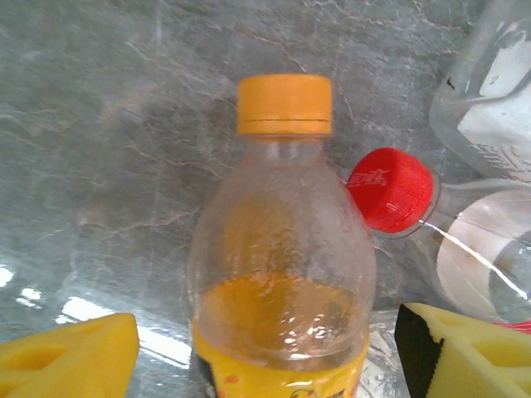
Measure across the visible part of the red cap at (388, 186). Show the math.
Real span ≈ 3.3 cm
Opposite edges: (361, 159), (420, 219)
Span in the image = √((420 - 361)² + (219 - 159)²) = 84 px
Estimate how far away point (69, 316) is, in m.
0.129
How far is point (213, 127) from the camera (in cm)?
13.1
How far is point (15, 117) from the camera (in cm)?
11.1
